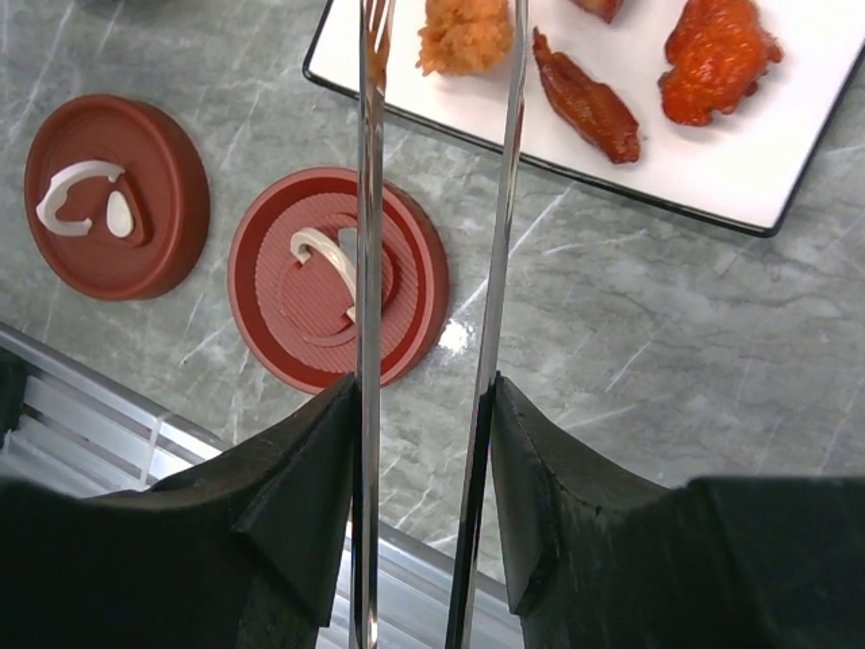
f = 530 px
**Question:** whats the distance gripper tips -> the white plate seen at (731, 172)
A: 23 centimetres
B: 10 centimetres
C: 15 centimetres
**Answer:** C: 15 centimetres

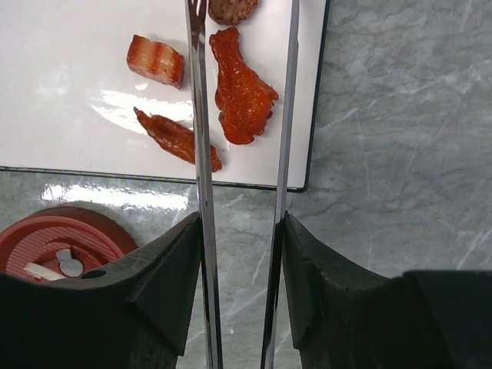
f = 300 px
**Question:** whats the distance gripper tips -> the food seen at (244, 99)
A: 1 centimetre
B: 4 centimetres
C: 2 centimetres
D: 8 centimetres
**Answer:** D: 8 centimetres

